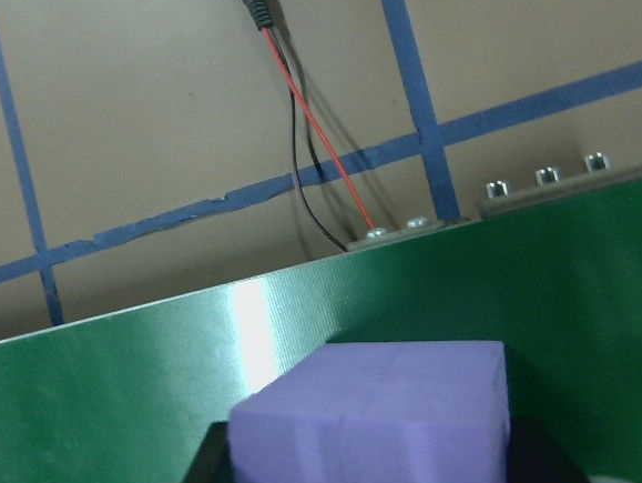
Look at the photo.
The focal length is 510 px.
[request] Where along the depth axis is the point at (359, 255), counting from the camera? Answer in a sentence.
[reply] The depth is 6.6 in.
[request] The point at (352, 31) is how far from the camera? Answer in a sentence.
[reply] That's 9.3 in.
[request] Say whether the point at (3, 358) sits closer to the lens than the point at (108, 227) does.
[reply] Yes.
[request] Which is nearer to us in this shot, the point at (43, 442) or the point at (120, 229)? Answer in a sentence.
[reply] The nearer one is the point at (43, 442).
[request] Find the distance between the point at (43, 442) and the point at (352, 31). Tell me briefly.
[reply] Best guess: 9.0 in.
